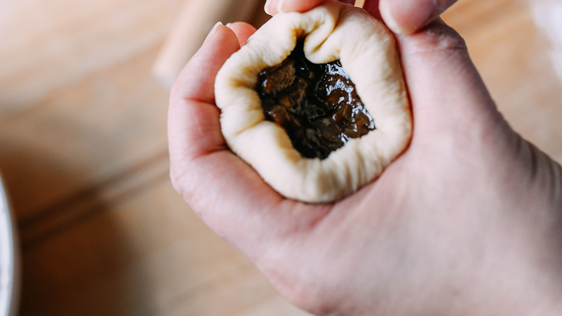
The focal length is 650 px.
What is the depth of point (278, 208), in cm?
18.5
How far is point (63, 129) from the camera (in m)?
0.291
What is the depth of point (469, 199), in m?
0.188
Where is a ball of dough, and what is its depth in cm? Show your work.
Pixel: (318, 47)
Opposite edges: (268, 183), (368, 14)
Apparent span = √((368 − 268)² + (183 − 14)²) = 196 px
Real span ≈ 5.8 cm
Distance = focal length × real span ÷ apparent span = 650 × 5.8 ÷ 196 = 19.2 cm
